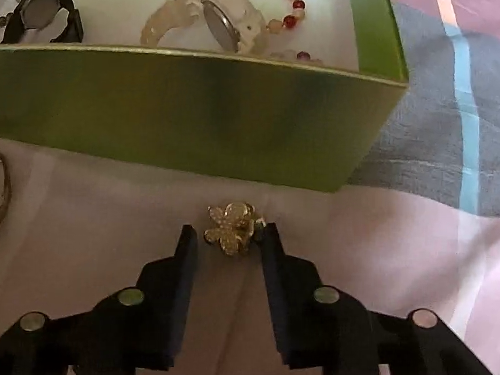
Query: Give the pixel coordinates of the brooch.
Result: column 231, row 228
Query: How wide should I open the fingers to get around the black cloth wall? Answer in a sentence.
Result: This photo doesn't show any black cloth wall.
